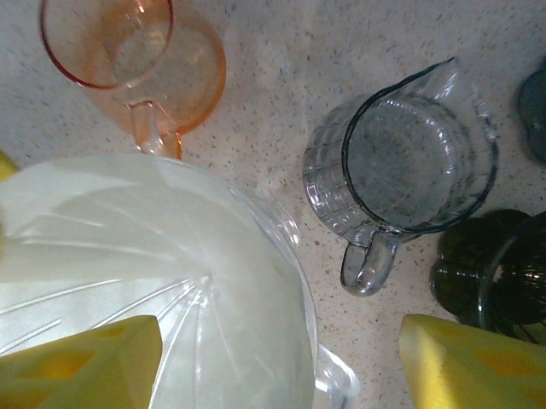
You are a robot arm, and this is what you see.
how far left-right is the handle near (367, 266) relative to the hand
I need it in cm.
5 cm right
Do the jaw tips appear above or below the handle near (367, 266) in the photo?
below
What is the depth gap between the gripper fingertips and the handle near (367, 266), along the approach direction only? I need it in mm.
79 mm
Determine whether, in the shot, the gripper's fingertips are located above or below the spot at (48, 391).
above
